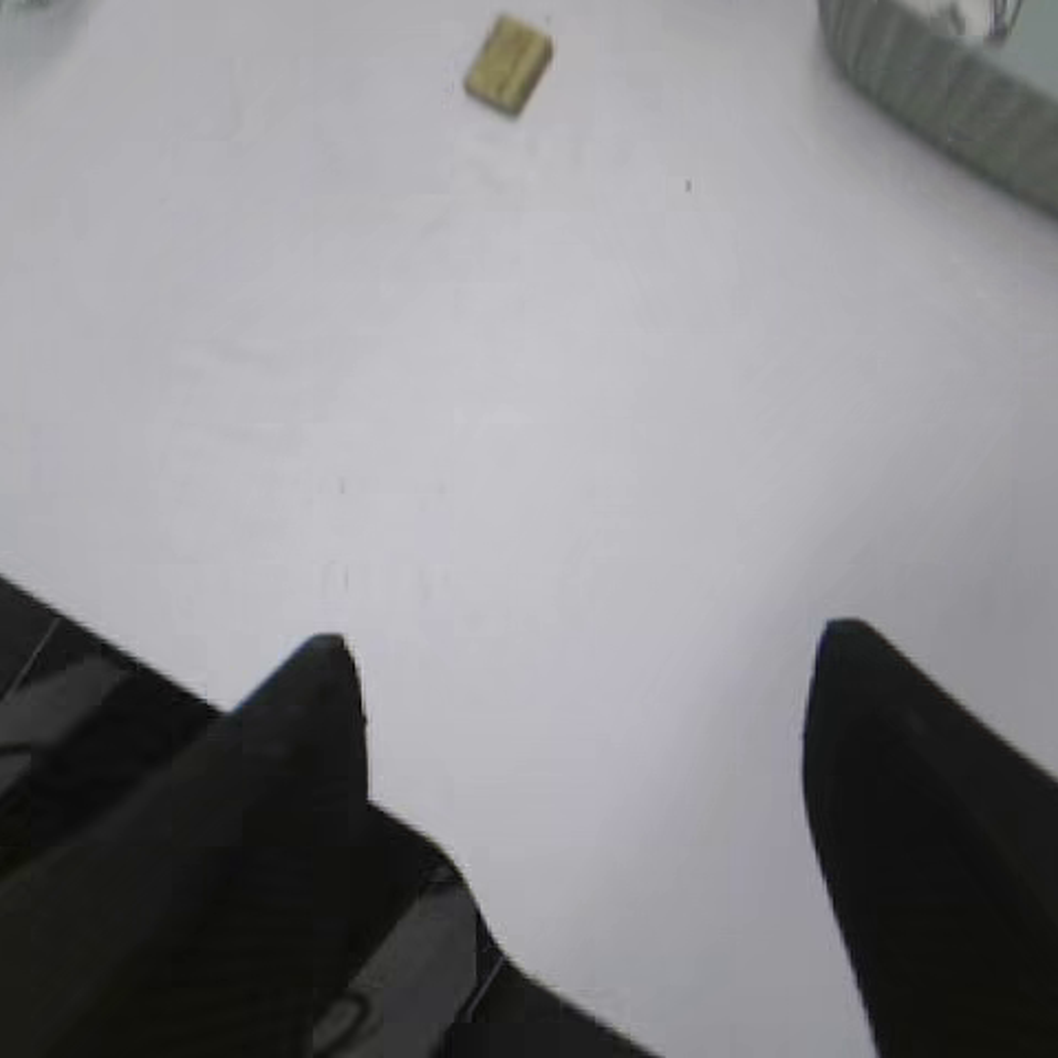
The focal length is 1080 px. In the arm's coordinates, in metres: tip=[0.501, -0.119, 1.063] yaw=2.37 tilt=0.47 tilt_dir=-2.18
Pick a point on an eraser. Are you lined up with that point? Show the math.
Eraser: at (510, 62)
Going straight down, the gripper lands at: (636, 581)
Offset right in the image: about -0.045 m
Offset up in the image: about 0.191 m
Image right, in the arm's axes = (cos(yaw), sin(yaw)) = (cos(2.37), sin(2.37)) = (-0.717, 0.697)
Image up, in the arm's axes = (-sin(yaw), cos(yaw)) = (-0.697, -0.717)
Move = offset right * image right + offset up * image up = -0.045 * (-0.717, 0.697) + 0.191 * (-0.697, -0.717) = (-0.101, -0.168) m
Target = tip + move = (0.501, -0.119) + (-0.101, -0.168) = (0.400, -0.287) m
Distance to move = sqrt((-0.101)^2 + (-0.168)^2) = 0.196 m
Lined up (within 0.02 m)? 0.196 >= 0.02, so no
